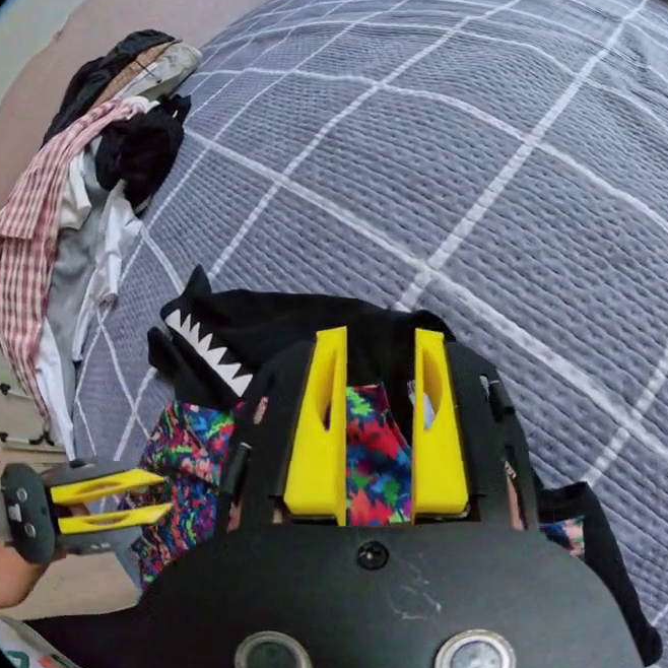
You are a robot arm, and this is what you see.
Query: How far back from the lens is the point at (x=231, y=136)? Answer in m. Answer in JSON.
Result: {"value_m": 0.296}
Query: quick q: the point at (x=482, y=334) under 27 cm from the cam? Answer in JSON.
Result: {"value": true}
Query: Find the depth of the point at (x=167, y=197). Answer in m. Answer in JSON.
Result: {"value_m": 0.325}
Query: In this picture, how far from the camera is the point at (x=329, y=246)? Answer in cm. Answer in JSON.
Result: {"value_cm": 20.9}
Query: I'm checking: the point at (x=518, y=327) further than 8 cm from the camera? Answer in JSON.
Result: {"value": true}
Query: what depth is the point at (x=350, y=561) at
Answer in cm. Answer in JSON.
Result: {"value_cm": 4.4}
